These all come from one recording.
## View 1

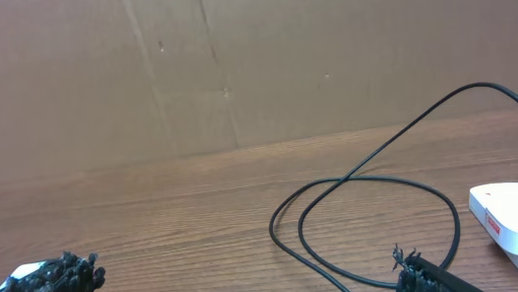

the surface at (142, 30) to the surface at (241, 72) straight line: 199 millimetres.
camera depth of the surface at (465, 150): 475 millimetres.
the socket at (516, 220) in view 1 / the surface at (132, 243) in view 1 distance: 434 millimetres.
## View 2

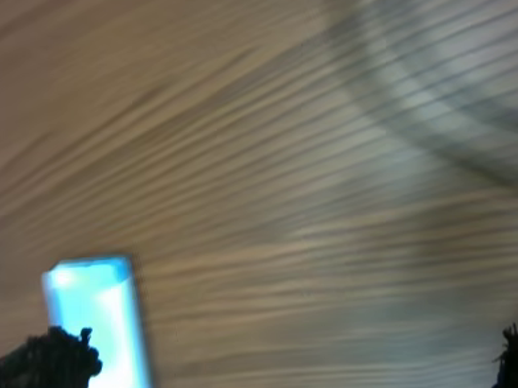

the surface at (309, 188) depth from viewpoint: 266 millimetres.
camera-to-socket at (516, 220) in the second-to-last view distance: 274 millimetres.
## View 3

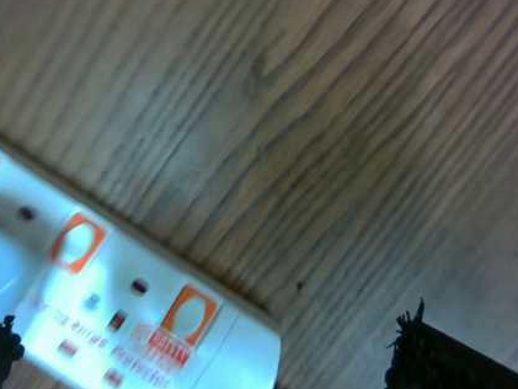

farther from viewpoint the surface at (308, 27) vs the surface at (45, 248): The surface at (308, 27).
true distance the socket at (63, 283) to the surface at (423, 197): 157 millimetres.
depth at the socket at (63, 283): 153 millimetres.
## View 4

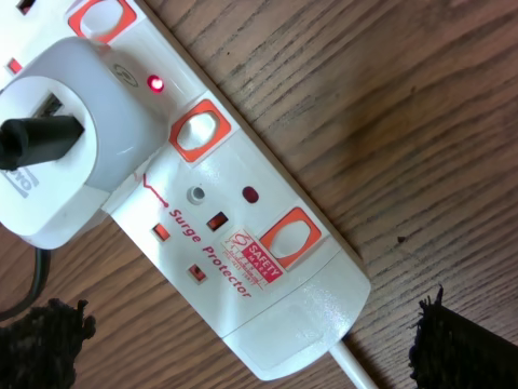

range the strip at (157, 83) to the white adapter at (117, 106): 32 millimetres.
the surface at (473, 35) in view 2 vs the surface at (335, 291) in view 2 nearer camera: The surface at (473, 35) in view 2.
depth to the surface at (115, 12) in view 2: 312 millimetres.
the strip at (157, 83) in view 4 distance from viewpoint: 130 millimetres.
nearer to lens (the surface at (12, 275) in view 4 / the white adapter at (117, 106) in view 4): The white adapter at (117, 106) in view 4.
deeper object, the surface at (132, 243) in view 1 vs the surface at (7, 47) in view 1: The surface at (7, 47) in view 1.
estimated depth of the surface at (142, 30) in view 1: 585 millimetres.
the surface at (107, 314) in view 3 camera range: 156 millimetres.
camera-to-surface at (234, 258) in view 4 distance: 141 millimetres.
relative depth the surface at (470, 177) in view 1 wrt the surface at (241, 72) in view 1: -180 millimetres.
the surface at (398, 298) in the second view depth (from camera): 250 millimetres.
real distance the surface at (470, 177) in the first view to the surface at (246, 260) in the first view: 305 millimetres.
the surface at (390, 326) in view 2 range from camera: 252 millimetres.
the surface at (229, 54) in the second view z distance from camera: 281 millimetres.
